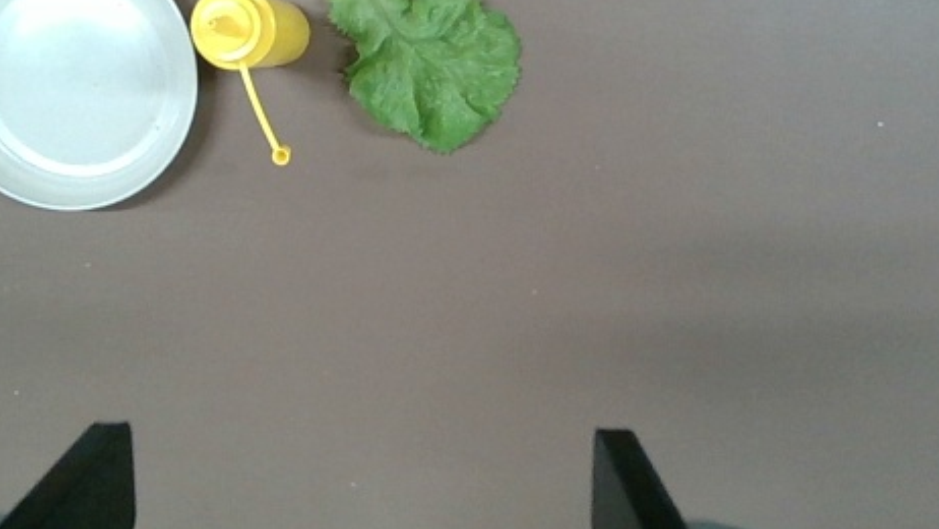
> If the wrist camera were rolled a full turn about its viewing axis before the shot, which side of the yellow bottle at <246, 29> would the green lettuce leaf appear on, right or left?
right
> Sweeping your gaze from the left side of the picture, which of the green lettuce leaf or the yellow bottle at <246, 29> would you notice earlier?
the yellow bottle
